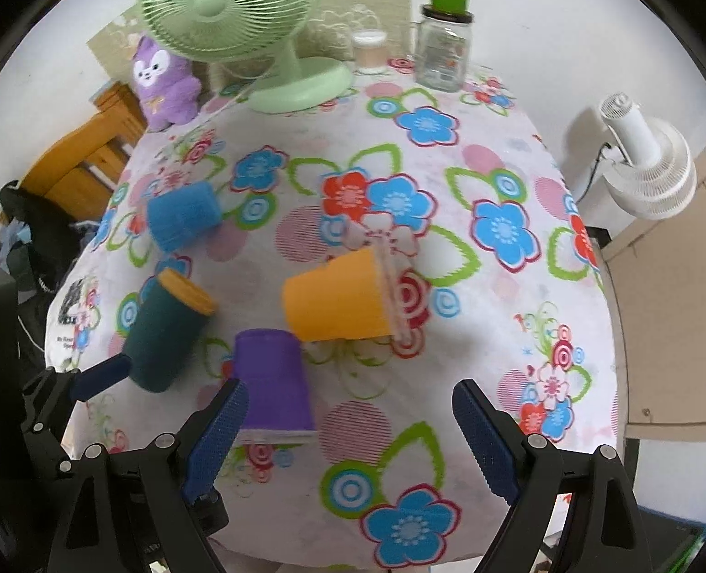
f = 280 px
Tell me if the spot at pixel (449,472) is farther away than the spot at pixel (458,286).

No.

camera to the spot at pixel (220,372) distance pls
(in cm)

The spot at pixel (220,372) sits about 23.3 cm away.

How far from the camera would you say the spot at pixel (324,274) is, in cm?

Its depth is about 19.5 cm.

What's the distance from my viewpoint to the spot at pixel (560,325), in cm?

21.7 cm.

What depth does the camera see the spot at pixel (374,164) at, in cm?

Somewhere near 29.6 cm.

Can you estimate how far the spot at pixel (220,372) is from the spot at pixel (374,164), in cm?

That's roughly 27.0 cm.

How far into the scene is the spot at pixel (501,482), counting from the camera, in cm?

Around 6.1 cm.

